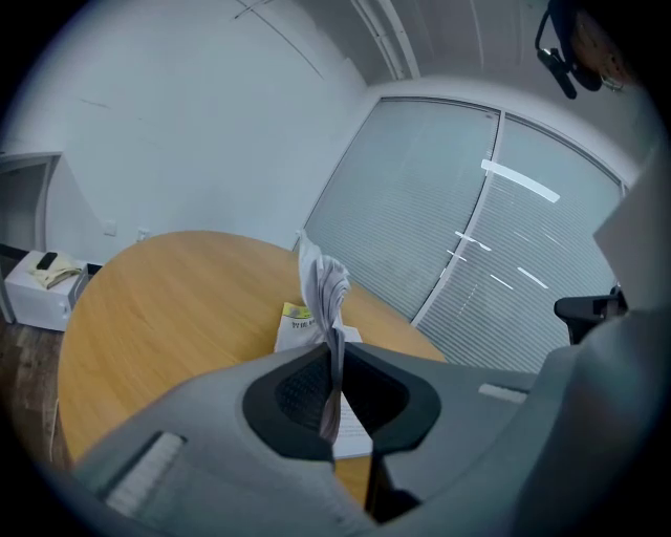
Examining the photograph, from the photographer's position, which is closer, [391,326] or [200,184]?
[391,326]

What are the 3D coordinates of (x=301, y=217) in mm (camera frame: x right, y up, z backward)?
(-302, 464, -1408)

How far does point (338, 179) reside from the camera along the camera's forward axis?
121.1 cm

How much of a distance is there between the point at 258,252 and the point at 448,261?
903 millimetres

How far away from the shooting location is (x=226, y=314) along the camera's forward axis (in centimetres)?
21.4

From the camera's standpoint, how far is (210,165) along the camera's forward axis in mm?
783

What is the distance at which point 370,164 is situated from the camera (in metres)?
1.068

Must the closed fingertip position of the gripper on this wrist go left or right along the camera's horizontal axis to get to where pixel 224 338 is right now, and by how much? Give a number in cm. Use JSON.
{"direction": "left", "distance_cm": 15.2}

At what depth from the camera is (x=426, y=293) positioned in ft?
2.561

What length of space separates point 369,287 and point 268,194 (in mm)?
1035

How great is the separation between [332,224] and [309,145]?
0.737 metres

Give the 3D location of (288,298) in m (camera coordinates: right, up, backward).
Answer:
(-0.108, -0.073, -0.365)

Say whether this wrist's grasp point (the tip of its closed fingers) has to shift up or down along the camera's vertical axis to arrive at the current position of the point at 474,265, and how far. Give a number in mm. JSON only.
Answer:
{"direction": "up", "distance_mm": 64}

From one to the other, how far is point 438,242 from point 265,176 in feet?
4.151

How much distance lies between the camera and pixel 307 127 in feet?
3.426

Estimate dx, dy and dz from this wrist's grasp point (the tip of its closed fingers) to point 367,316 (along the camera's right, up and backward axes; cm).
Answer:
(10.1, -10.6, -39.2)

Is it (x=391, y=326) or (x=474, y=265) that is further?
(x=474, y=265)

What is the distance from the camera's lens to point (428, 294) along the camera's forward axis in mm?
774

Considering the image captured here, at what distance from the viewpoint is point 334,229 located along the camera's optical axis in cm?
115.7

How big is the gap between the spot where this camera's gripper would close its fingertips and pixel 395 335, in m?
0.434

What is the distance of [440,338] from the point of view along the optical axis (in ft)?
2.298

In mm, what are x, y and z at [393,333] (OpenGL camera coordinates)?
(192, -211, -473)

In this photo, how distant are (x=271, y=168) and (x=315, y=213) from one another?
503mm

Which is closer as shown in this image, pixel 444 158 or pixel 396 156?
pixel 444 158

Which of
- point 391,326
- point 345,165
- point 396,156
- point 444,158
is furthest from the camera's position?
point 345,165

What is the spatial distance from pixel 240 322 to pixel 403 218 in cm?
96.7

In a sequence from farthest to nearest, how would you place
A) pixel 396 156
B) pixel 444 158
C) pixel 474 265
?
pixel 396 156
pixel 444 158
pixel 474 265
